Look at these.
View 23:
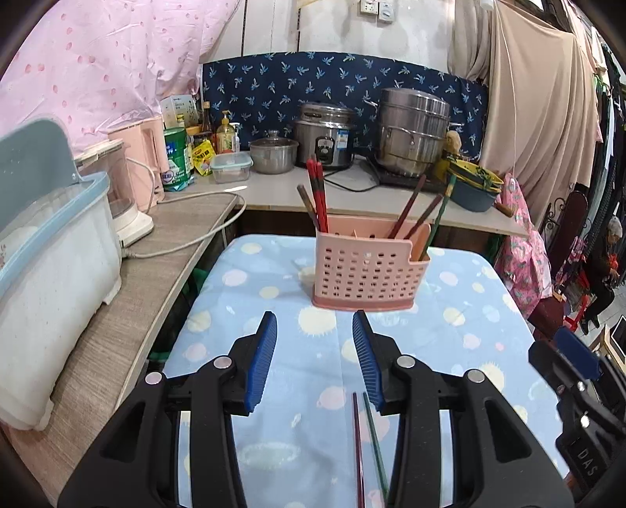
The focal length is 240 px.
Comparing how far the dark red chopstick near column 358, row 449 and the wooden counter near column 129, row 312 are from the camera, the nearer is the dark red chopstick.
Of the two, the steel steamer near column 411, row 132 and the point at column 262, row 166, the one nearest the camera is the steel steamer near column 411, row 132.
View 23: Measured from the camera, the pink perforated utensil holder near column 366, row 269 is 35.3 cm away.
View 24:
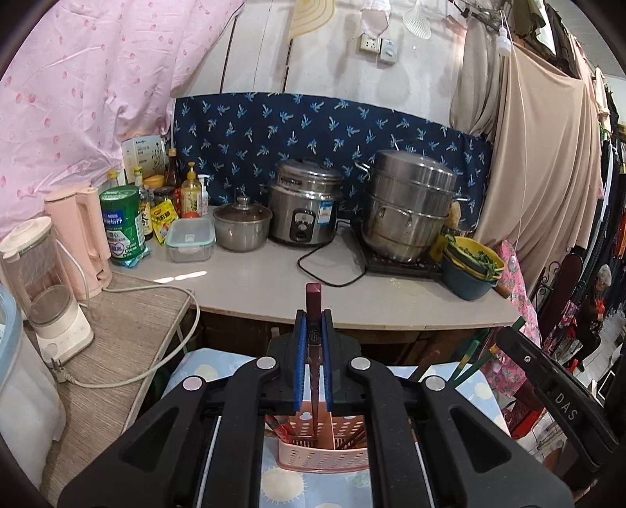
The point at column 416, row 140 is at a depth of 86.8 cm.
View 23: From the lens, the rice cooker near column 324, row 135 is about 79.9 cm away.
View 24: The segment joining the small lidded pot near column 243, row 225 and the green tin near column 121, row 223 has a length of 35.3 cm.
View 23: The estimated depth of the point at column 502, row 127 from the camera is 78.8 cm.
